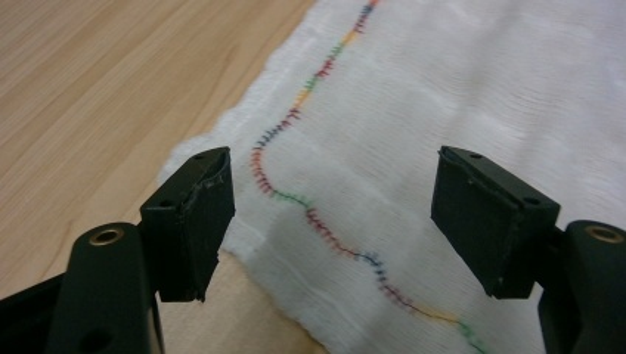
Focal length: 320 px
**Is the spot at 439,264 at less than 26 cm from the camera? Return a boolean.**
True

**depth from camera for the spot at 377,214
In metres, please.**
Close to 0.121 m.

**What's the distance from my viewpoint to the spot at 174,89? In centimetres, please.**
I'd say 16.3 cm.

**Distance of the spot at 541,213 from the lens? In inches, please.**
Approximately 2.7 in.

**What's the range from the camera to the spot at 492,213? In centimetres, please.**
Roughly 7.8 cm from the viewpoint.

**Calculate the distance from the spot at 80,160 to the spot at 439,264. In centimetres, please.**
Just about 16.6 cm.

